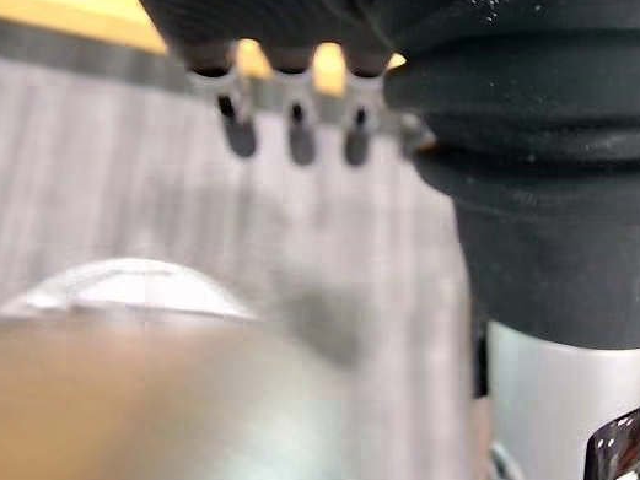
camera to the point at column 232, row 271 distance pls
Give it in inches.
21.8

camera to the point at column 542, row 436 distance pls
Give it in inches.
3.4

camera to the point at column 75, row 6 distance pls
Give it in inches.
17.5

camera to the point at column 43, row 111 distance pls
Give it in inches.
20.8

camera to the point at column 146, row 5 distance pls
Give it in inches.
3.9

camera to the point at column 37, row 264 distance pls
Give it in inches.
19.3

